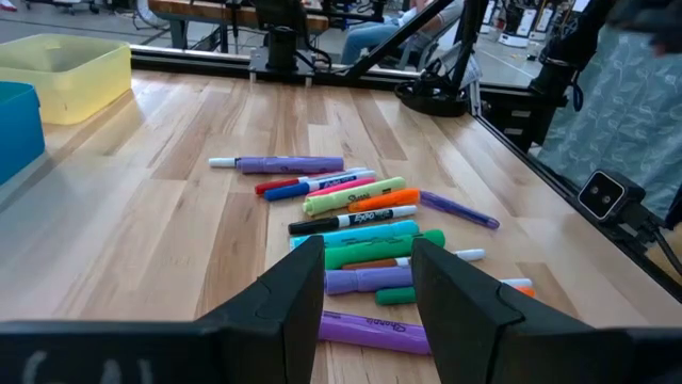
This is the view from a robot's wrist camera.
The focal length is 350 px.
Switching sharp focus from the orange marker at x=406, y=196 to the purple marker at x=344, y=329, should the focus distance move farther or nearer? nearer
If they were matching objects, which would take up more pixels in this wrist-camera shot, the orange marker at x=406, y=196 or the purple marker at x=344, y=329? the purple marker
Reading the photo as a north-up map, which of the orange marker at x=406, y=196 or the purple marker at x=344, y=329 would you reach first when walking in from its northern edge? the orange marker
If this photo were flipped top to bottom, which half would the blue bin at x=22, y=140 appear in, right or left? left
In a sideways sweep starting at the far left edge of the camera view, does the gripper line up with the orange marker at x=406, y=196 before or after its current spot? after
